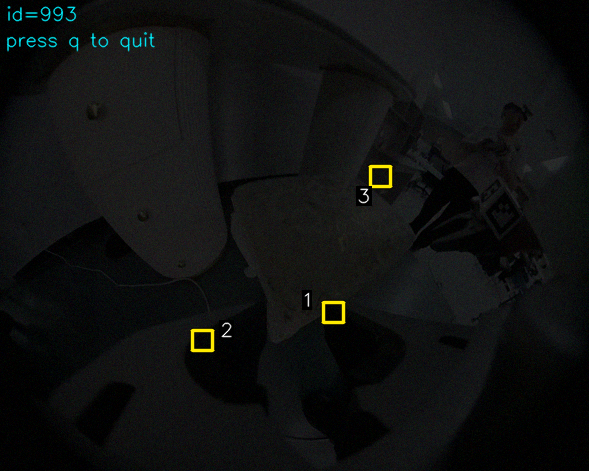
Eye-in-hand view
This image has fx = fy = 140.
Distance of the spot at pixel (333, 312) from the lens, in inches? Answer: 2.6 inches
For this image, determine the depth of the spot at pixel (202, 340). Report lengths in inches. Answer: 1.5 inches
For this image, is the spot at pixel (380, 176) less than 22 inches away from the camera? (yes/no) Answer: no
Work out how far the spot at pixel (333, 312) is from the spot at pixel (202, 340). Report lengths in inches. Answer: 2.4 inches
